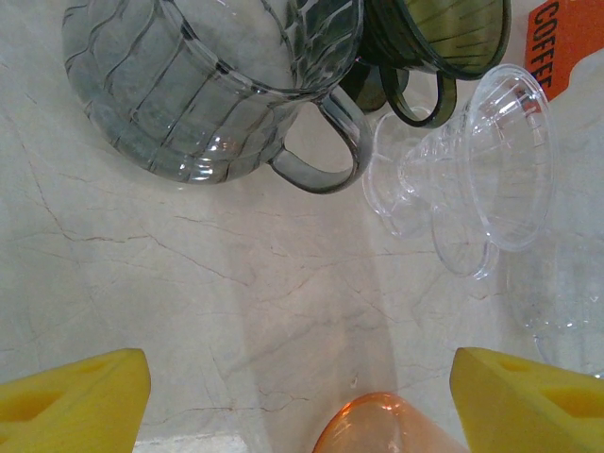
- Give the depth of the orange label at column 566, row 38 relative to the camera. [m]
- 0.342 metres
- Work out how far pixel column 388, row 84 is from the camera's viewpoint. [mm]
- 221 millimetres
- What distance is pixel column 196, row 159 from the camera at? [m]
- 0.160 metres
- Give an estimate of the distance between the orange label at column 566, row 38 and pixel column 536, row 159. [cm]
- 19.2 centimetres
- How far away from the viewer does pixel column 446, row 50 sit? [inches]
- 8.8 inches
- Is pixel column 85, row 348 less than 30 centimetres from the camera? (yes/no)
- yes
